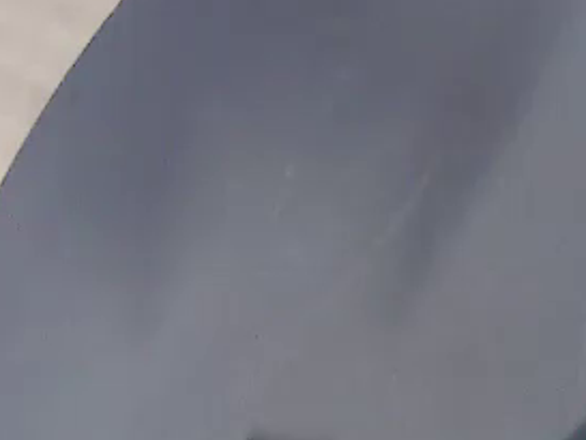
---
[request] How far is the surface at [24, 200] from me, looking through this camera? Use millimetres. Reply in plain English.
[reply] Close to 168 mm.
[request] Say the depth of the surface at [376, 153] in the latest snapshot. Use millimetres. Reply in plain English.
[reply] 162 mm.
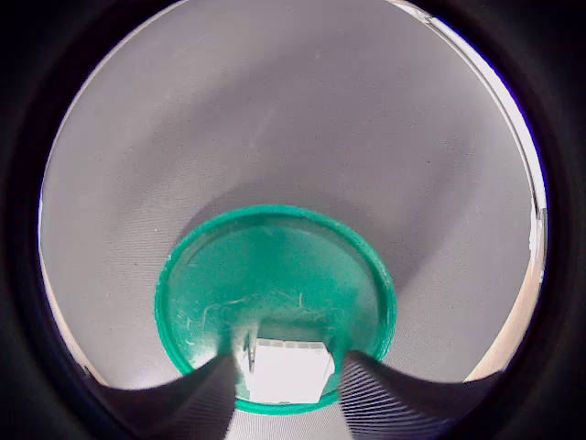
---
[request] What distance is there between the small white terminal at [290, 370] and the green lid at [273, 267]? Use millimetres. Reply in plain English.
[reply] Somewhere around 33 mm.
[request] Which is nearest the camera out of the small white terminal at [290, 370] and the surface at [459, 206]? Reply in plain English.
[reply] Going with the small white terminal at [290, 370].
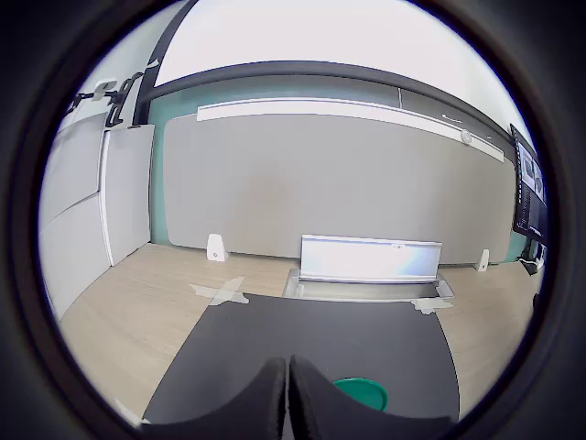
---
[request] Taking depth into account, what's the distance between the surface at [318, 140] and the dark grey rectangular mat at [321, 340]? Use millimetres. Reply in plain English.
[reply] I'd say 344 mm.
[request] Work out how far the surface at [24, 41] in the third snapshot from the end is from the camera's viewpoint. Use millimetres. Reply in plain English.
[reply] About 180 mm.
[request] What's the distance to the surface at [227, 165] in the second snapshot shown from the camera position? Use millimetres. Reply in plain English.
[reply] I'd estimate 76 mm.
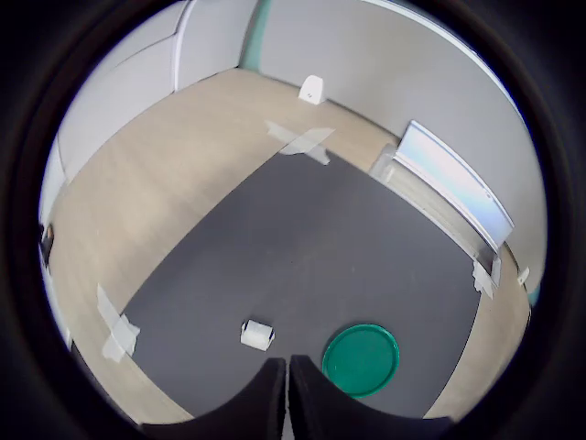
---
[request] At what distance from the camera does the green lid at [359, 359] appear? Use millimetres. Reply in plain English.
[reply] Roughly 218 mm.
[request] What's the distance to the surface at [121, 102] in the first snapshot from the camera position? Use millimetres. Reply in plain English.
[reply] Around 171 mm.
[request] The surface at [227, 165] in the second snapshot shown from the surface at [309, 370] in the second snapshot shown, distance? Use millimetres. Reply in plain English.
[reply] That's roughly 67 mm.
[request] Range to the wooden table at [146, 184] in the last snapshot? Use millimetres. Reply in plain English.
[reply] The camera is 286 mm from the wooden table at [146, 184] in the last snapshot.
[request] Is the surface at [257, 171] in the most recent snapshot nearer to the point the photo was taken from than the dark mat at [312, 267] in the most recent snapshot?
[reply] no
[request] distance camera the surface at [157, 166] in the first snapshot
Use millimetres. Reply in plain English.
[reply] It's 166 mm away.
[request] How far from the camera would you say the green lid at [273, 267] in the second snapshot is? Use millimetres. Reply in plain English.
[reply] Its depth is about 77 mm.
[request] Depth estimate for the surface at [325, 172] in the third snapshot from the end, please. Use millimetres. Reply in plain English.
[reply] 79 mm or so.
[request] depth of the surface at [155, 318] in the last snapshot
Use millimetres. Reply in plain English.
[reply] Close to 206 mm.
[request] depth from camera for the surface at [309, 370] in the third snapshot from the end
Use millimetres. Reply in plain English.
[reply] Roughly 65 mm.
